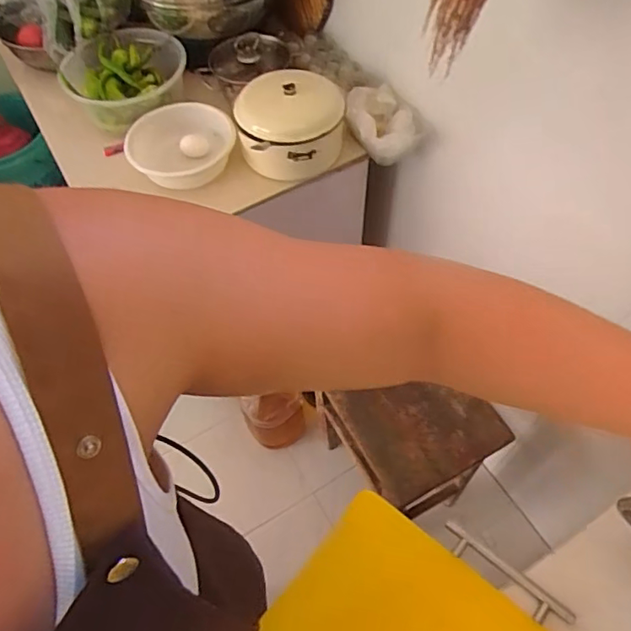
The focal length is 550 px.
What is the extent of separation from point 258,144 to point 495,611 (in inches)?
29.00

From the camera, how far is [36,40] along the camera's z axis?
107.6 centimetres

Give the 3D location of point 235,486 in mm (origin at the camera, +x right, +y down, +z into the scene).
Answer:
(-211, 452, 1446)

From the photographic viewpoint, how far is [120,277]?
25.9 centimetres

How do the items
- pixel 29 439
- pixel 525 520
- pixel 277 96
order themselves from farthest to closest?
1. pixel 525 520
2. pixel 277 96
3. pixel 29 439

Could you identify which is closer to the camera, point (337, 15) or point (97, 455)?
point (97, 455)

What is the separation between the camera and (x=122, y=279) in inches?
10.25

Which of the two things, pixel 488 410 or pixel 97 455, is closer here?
pixel 97 455

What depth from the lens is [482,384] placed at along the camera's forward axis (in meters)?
0.367

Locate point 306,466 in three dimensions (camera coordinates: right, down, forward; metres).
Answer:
(-0.024, 0.403, 1.451)

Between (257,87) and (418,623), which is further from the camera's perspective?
(257,87)

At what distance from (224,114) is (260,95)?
0.088 meters

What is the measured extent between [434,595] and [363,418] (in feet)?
1.490

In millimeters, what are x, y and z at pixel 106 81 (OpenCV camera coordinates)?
(-395, -443, 1033)

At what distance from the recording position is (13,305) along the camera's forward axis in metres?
0.211

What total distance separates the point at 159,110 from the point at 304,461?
0.927m

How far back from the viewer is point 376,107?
1.008 m

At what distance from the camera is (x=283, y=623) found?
538mm

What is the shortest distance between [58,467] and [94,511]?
2.8 cm

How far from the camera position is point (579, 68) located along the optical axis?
0.929 m

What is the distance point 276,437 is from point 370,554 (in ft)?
2.841

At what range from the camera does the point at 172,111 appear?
3.299 ft

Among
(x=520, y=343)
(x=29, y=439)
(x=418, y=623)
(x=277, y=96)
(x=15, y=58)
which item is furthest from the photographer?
(x=15, y=58)
